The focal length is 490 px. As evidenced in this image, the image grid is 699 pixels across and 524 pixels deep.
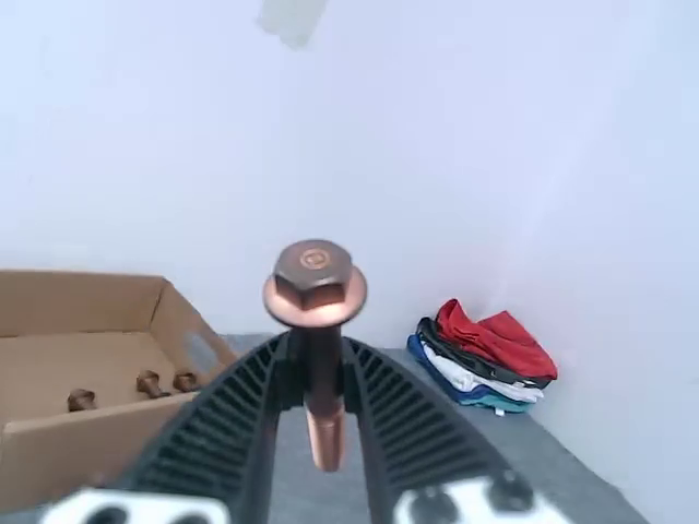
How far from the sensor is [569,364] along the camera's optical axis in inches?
28.58

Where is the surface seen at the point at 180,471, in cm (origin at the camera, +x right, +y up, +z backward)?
(-2.8, -3.5, -8.4)

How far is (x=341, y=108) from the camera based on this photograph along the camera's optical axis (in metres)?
0.554

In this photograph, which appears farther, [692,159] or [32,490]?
[692,159]

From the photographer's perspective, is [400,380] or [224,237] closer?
[400,380]

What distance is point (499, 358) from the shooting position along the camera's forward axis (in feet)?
2.379

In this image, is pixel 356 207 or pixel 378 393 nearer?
pixel 378 393

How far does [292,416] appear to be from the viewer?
1.643 ft

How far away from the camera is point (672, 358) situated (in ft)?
2.022

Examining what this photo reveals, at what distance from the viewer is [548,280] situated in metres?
0.769

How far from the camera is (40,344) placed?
0.439 meters

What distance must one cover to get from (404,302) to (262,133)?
35.0 centimetres

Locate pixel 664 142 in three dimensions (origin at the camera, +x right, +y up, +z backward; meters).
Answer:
(0.420, 0.159, -0.656)

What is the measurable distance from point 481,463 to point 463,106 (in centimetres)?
61.7

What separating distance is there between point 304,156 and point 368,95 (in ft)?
0.335

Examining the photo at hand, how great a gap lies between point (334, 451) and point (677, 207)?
2.155ft

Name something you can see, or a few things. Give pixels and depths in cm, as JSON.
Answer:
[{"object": "copper bolt", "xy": [315, 286], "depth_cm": 10.1}]

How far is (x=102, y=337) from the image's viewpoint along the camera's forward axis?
0.485 metres
